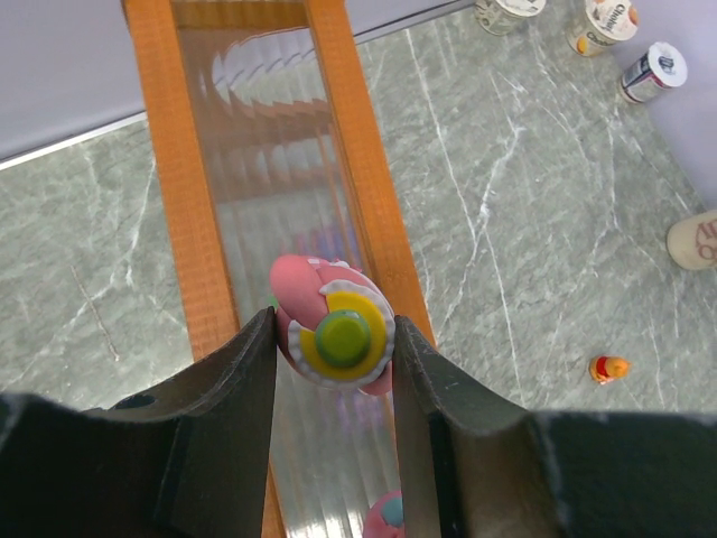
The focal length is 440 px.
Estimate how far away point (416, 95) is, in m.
0.582
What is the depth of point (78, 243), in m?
0.438
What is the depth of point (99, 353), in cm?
42.4
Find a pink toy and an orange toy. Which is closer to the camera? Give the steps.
Pink toy: pixel (337, 327), depth ≈ 13.1 cm
Orange toy: pixel (606, 369), depth ≈ 54.3 cm
Compare the depths: 13.1 < 54.3
Closer: pink toy
